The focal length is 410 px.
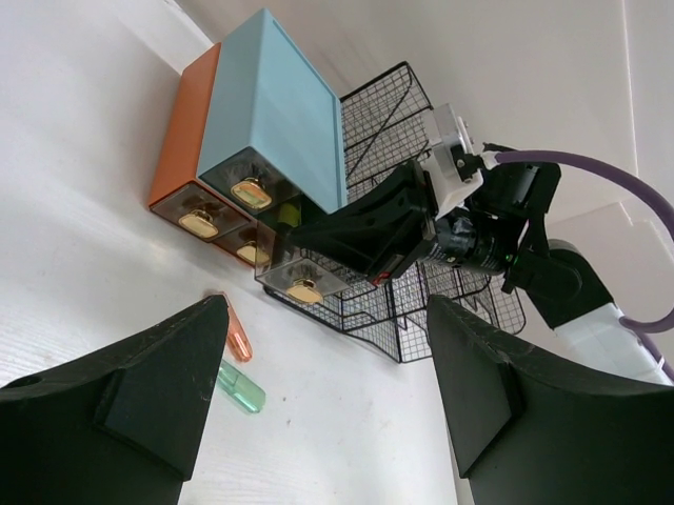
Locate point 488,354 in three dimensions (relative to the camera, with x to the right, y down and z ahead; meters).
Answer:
(0.032, 0.021, 0.089)

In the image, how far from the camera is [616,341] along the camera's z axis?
0.341 meters

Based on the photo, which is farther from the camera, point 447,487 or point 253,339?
point 447,487

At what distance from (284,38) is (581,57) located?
0.511m

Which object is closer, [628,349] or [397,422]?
[628,349]

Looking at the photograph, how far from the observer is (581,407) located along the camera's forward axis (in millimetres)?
54

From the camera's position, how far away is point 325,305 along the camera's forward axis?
655 millimetres

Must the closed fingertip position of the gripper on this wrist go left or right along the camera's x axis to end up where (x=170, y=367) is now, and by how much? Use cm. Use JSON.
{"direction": "left", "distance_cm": 3.6}

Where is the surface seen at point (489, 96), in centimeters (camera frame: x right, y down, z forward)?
(26.9, -29.2, 73.8)

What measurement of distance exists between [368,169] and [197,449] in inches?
28.67

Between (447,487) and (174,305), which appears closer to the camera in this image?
(174,305)

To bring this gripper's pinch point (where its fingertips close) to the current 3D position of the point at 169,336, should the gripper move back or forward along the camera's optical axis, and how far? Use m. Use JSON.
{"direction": "back", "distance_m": 0.047}

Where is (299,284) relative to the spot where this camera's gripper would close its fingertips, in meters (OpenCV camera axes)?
(-0.034, 0.010, 0.258)

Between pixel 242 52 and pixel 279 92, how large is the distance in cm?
6.7

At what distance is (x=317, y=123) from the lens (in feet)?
1.633

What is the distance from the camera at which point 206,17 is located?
62.0 centimetres

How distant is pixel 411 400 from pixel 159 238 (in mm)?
595

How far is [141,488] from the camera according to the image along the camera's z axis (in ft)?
0.287

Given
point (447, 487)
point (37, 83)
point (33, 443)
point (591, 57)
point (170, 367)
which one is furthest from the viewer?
point (447, 487)

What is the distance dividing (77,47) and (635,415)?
0.528 meters

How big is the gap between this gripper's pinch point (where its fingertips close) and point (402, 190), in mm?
196

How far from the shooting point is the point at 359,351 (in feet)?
2.312

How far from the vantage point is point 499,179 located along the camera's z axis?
35.1cm

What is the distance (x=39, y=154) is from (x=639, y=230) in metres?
1.100

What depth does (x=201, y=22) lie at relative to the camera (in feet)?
2.035

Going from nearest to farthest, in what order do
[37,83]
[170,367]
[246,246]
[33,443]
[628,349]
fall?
1. [33,443]
2. [170,367]
3. [628,349]
4. [37,83]
5. [246,246]

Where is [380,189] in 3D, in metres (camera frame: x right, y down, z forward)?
(0.035, -0.058, 0.351)
